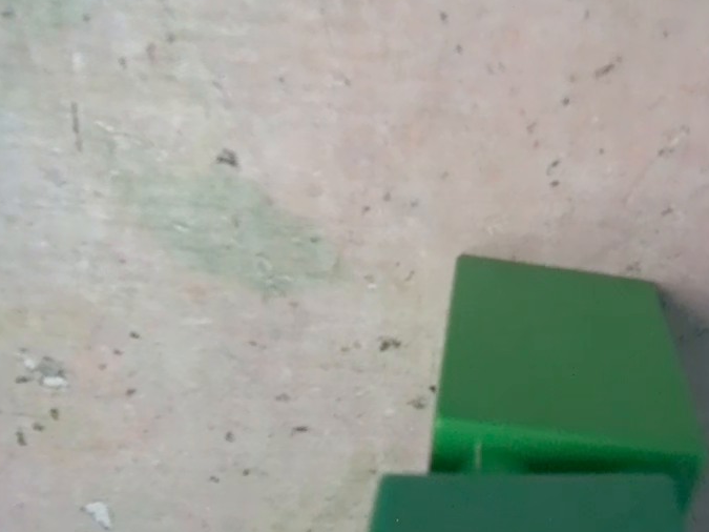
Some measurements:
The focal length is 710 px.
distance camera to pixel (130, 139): 115 mm
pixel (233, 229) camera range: 119 mm
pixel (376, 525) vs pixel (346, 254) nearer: Pixel (376, 525)
